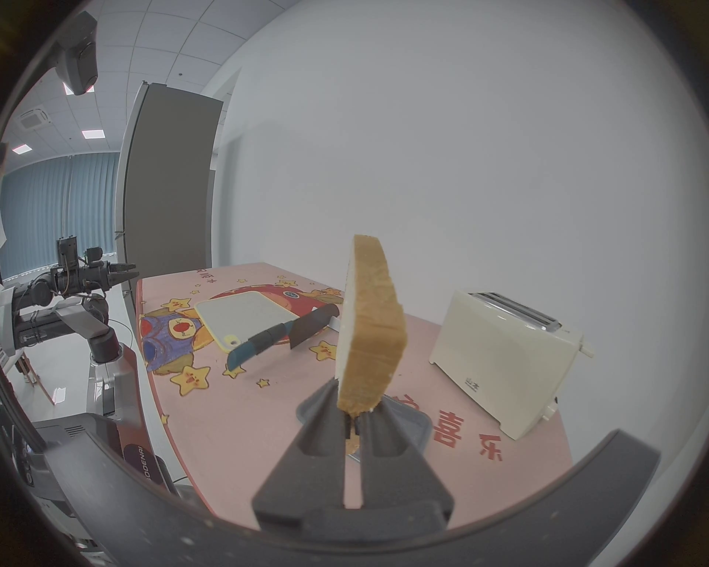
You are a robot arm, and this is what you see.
Depth reading at point (223, 218)?
Seen from the camera, point (223, 218) lies at a depth of 1.140 metres.

How far is point (279, 205) located from point (513, 222)?
Going straight from point (279, 205) to point (513, 222) covers 0.868 metres.

What distance separates point (223, 218) from point (333, 123)?
A string stretched from point (223, 218) to point (333, 123) would measure 1.010 metres.

distance from camera to point (370, 151)?
The depth at point (370, 151) is 0.538 metres.

What's the distance from my viewpoint to point (290, 346)?
Point (290, 346) sits 0.331 metres from the camera.

How far away does point (279, 205) sit from the point where this was shot?
From where the picture was taken, point (279, 205) is about 0.800 metres away.

